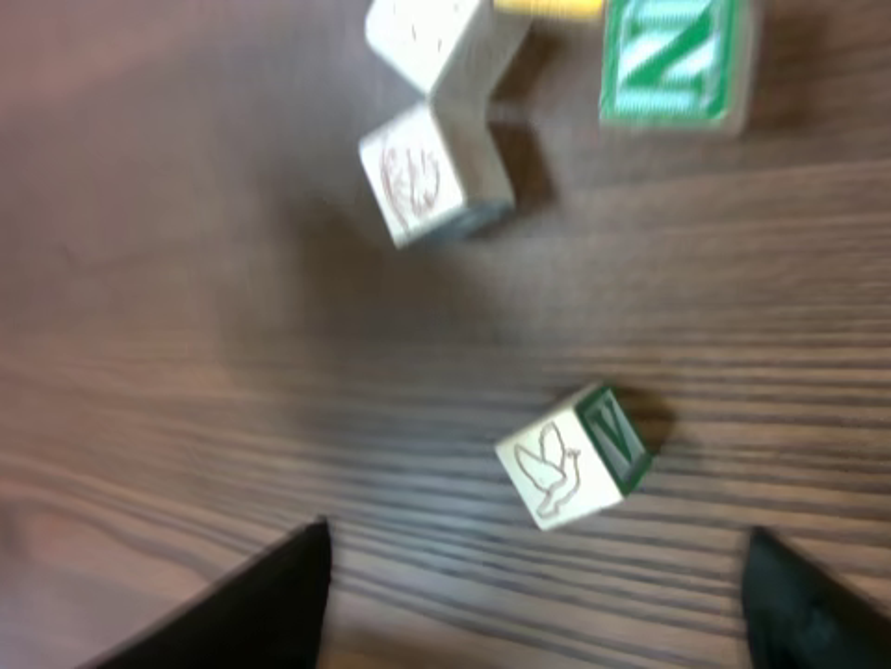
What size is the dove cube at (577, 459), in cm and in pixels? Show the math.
Physical size ≈ 3.9 cm
Edges: (521, 495), (631, 426)
Apparent size = √((631 − 521)² + (495 − 426)²) = 130 px
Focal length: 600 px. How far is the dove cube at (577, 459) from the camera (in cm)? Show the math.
Depth = focal length × physical size ÷ apparent size = 600 × 3.9 ÷ 130 = 18.0 cm
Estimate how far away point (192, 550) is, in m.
0.316
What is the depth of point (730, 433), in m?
0.175
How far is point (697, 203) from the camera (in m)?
0.166
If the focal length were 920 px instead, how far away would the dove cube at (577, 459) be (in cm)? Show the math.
Depth = focal length × physical size ÷ apparent size = 920 × 3.9 ÷ 130 = 27.6 cm
